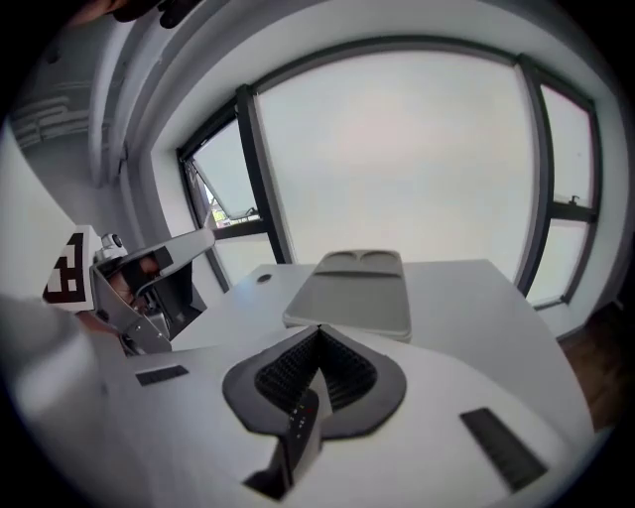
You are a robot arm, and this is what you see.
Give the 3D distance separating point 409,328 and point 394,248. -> 70 cm
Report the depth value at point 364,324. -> 19 cm
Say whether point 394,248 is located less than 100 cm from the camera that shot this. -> yes
